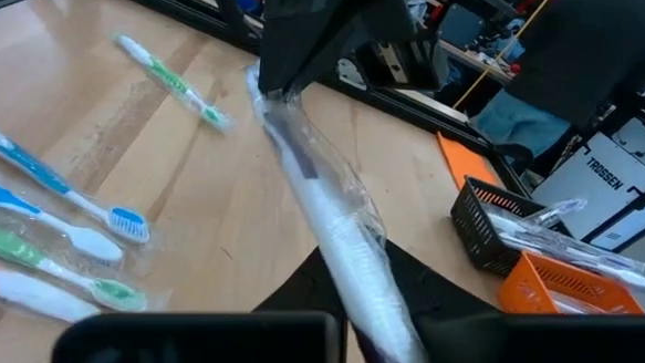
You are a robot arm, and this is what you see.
What's the depth of the point at column 12, row 342 in this frame? A rough figure will do. Use a full sentence. The camera depth at the point at column 12, row 342 is 17 cm.
What's the depth of the point at column 278, row 93 in this frame? A rough figure will do. Use a full sentence. The camera depth at the point at column 278, row 93 is 15 cm.
What's the depth of the point at column 231, row 176 in this frame? A rough figure will do. Use a full sentence. The camera depth at the point at column 231, row 176 is 33 cm.
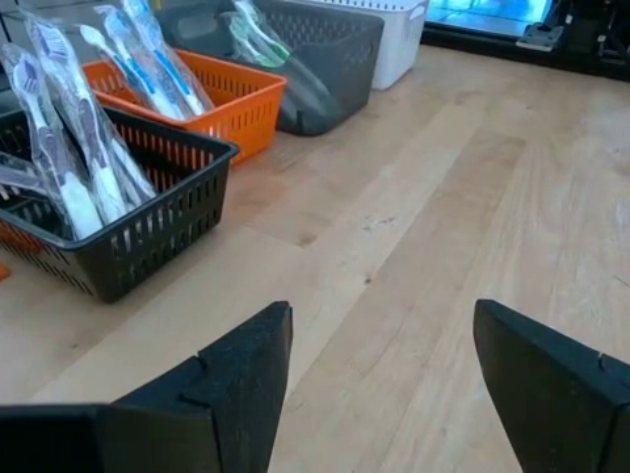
What's the depth of the toothbrushes located at column 96, row 154 in this frame? A rough figure will do. Use a full sentence. The camera depth at the toothbrushes located at column 96, row 154 is 26 cm.
What's the depth of the point at column 540, row 434 in this frame? A rough figure will do. Use a full sentence. The camera depth at the point at column 540, row 434 is 7 cm.
What's the depth of the point at column 361, row 389 in this frame? A rough figure will do. Use a full sentence. The camera depth at the point at column 361, row 389 is 19 cm.
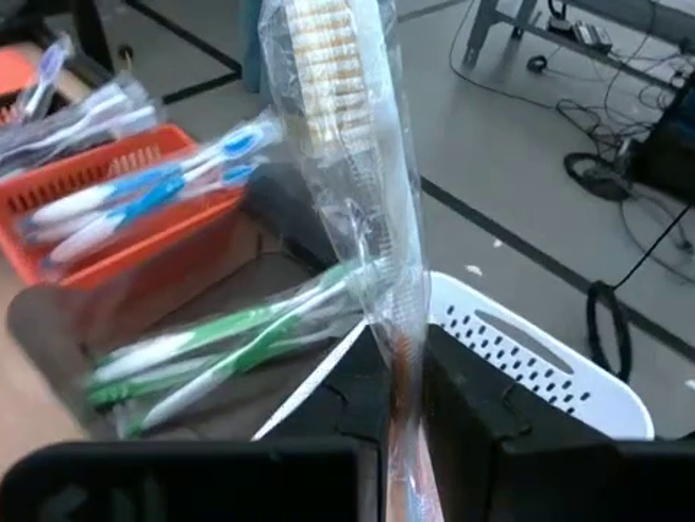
What's the depth of the point at column 605, row 244 in this frame? A rough figure will do. Use a full sentence. The camera depth at the point at column 605, row 244 is 175 cm.
What's the depth of the point at column 568, row 89 in this frame? A rough figure will do. Use a full sentence. The camera depth at the point at column 568, row 89 is 256 cm.
What's the depth of the point at column 243, row 152 in this frame? A rough figure will do. Use a full sentence. The camera depth at the point at column 243, row 152 is 33 cm.
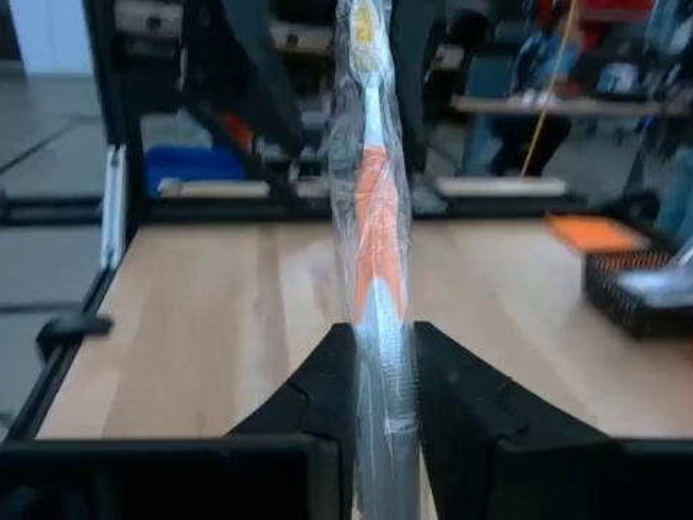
What's the depth of the point at column 441, row 357 in this frame? A rough figure will do. Use a full sentence. The camera depth at the point at column 441, row 357 is 9 cm.
What's the depth of the point at column 214, row 36 in this frame? A rough figure will do. Use a full sentence. The camera depth at the point at column 214, row 36 is 19 cm.
What's the depth of the point at column 246, row 103 in this frame? A rough figure will do. Use a full sentence. The camera depth at the point at column 246, row 103 is 19 cm.
